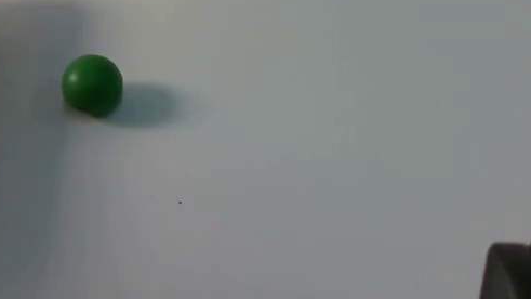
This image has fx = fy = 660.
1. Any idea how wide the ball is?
Roughly 4.1 centimeters.
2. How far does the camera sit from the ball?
Roughly 46.2 centimeters.
